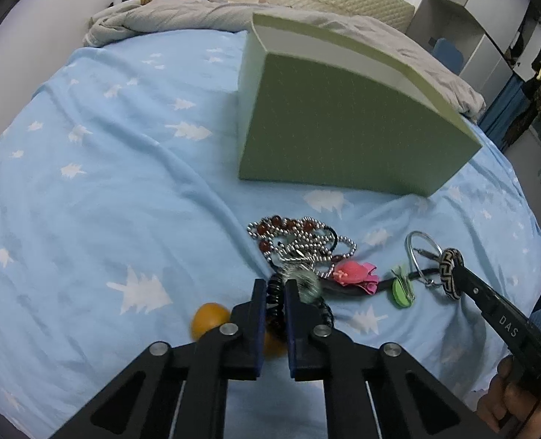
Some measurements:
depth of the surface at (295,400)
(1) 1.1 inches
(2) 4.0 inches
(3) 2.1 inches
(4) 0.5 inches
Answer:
2
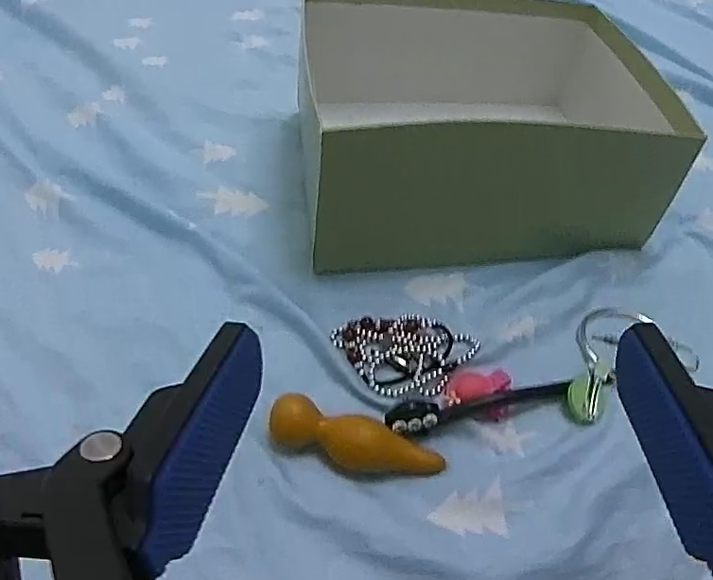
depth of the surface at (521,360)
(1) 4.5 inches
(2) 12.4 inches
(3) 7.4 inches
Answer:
2
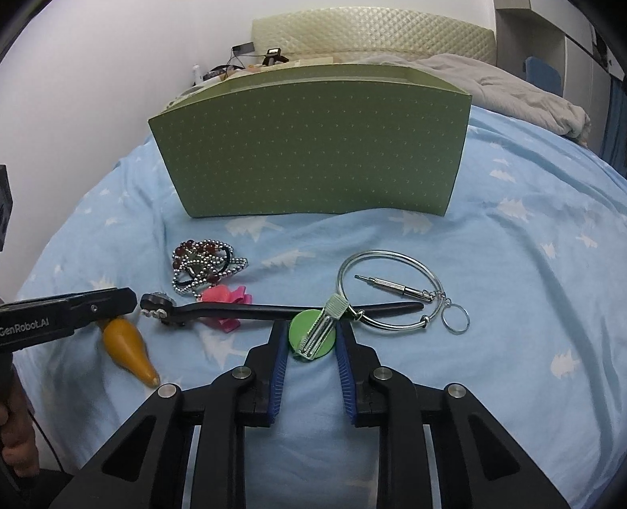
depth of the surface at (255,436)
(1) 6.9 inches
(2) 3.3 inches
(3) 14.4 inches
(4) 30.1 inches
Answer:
2
